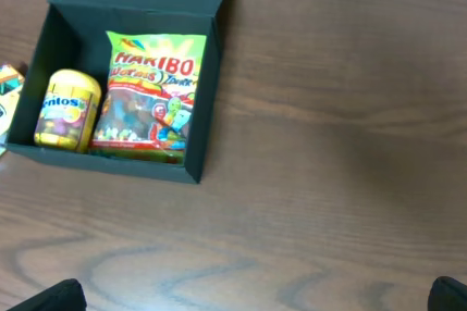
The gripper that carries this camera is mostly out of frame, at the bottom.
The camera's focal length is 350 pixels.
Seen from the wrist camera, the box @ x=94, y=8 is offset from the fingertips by 18.5 cm to the left.
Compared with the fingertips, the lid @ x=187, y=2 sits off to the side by 7.6 cm to the left.
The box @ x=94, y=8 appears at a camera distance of 40.7 cm.
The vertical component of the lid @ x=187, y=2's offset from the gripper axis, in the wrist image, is 8.6 cm up.
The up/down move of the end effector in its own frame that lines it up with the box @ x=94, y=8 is 8.1 cm up.
